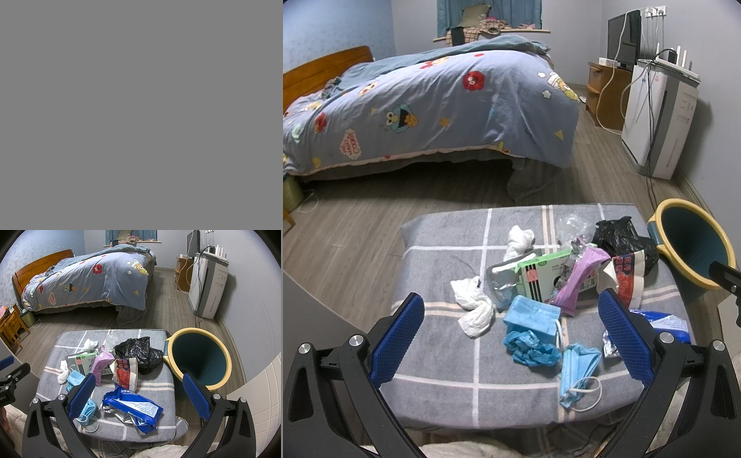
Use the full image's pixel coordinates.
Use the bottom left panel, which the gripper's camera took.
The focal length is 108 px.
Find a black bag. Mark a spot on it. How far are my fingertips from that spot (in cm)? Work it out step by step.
Where the fingertips would meet: at (139, 374), depth ≈ 12.9 cm
Black bag: at (140, 351), depth ≈ 32.6 cm
Ahead = object depth - fingertip depth = 32.6 - 12.9 = 19.7 cm
Right of the fingertips ≈ 0.4 cm
Down from the fingertips ≈ -1.7 cm
Distance = √(ahead² + right² + down²) = √(19.7² + 0.4² + (-1.7)²) = 19.8 cm
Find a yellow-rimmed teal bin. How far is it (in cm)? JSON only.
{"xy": [198, 356], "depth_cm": 46.9}
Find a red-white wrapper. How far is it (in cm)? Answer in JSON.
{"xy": [125, 373], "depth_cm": 28.1}
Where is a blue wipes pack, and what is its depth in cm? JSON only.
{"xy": [132, 407], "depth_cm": 21.1}
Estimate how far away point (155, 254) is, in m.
2.147
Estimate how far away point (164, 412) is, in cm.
24.0
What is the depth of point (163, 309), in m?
0.974
